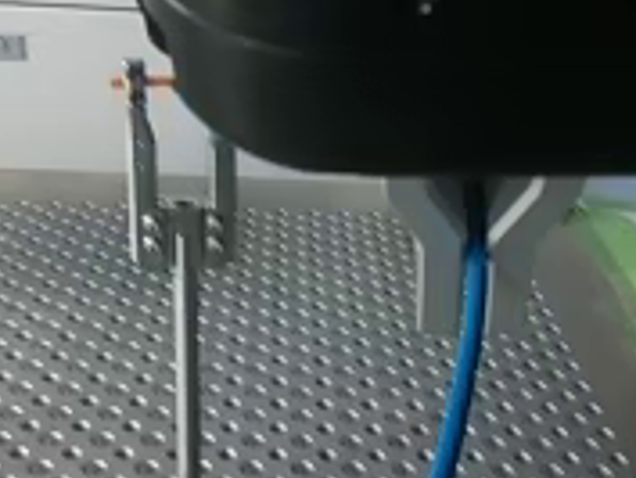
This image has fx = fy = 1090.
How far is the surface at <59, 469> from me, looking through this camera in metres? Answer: 0.423
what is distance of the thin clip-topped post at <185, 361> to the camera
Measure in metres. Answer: 0.362
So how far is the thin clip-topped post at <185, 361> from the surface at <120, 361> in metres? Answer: 0.152
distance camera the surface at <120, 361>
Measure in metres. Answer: 0.506
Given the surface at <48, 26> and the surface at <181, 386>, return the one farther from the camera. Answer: surface at <48, 26>
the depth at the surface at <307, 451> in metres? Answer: 0.440
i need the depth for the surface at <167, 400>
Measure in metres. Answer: 0.475
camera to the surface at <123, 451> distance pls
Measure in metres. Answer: 0.438
